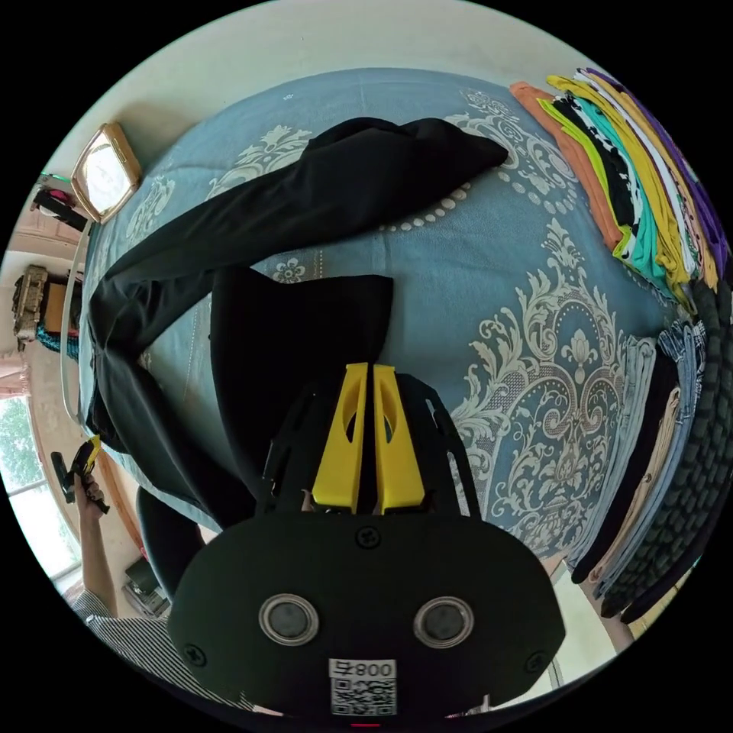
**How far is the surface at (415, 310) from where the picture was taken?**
approximately 9.0 inches

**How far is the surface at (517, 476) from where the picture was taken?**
approximately 8.8 inches

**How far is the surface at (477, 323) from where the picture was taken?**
approximately 8.7 inches

